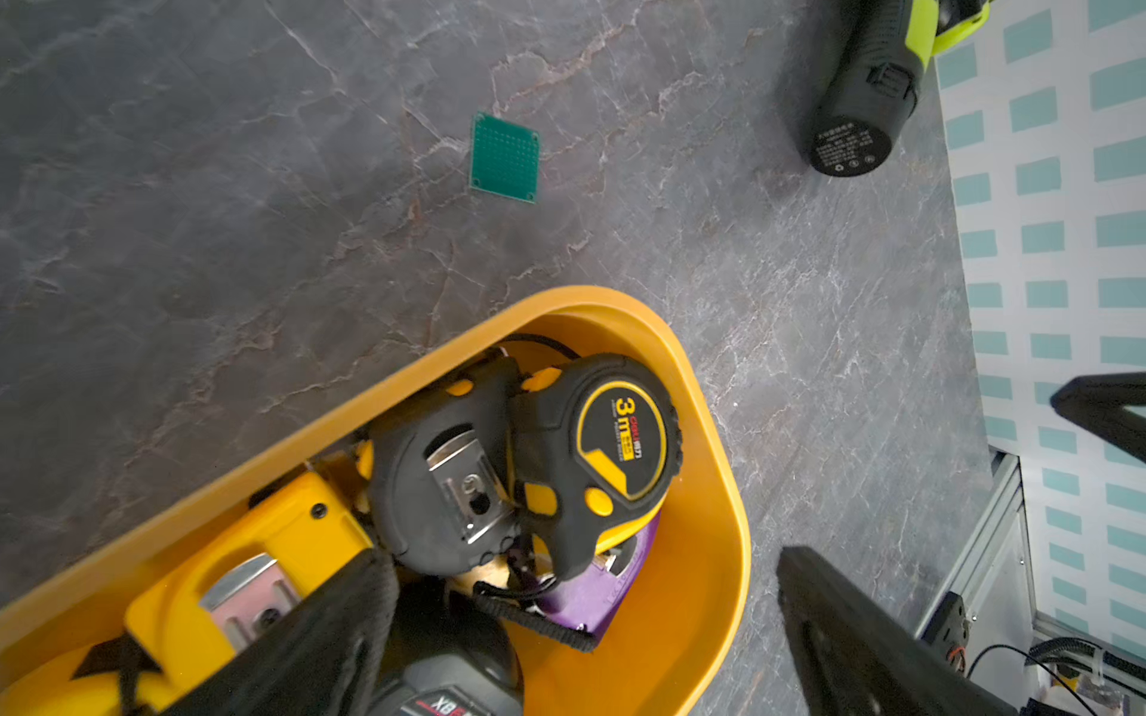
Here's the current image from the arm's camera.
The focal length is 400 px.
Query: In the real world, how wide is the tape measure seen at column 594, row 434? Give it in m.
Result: 0.067m
